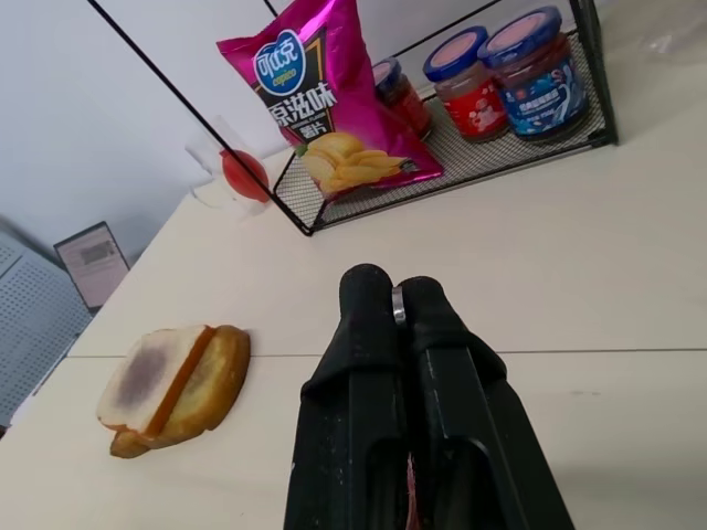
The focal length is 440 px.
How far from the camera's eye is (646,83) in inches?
12.45

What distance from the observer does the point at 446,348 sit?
0.071m

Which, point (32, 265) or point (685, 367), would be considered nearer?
point (685, 367)

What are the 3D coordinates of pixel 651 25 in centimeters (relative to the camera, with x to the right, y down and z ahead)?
(24.6, -19.4, 34.6)

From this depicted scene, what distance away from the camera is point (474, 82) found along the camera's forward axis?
1.130 ft

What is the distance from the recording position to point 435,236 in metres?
0.343

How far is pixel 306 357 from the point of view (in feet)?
1.115

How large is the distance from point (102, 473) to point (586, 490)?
1.320 ft

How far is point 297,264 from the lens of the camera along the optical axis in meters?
0.439

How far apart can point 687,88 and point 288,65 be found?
0.284 meters

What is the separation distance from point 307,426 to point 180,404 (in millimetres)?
336

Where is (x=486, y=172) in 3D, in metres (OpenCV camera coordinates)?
(0.112, -0.074, 0.348)

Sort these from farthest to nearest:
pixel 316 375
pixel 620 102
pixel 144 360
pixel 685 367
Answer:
pixel 144 360
pixel 620 102
pixel 685 367
pixel 316 375

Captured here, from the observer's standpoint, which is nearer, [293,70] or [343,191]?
[293,70]

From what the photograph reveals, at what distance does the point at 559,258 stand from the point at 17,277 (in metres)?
1.605

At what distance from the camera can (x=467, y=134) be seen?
38.3 cm

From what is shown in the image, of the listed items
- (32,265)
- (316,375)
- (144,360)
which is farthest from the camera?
(32,265)

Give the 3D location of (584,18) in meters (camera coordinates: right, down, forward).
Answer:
(0.137, -0.142, 0.246)

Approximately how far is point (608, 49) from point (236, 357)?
16.31 inches

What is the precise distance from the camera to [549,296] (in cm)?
25.0

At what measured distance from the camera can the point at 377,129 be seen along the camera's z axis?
361mm

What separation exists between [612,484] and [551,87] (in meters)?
0.250
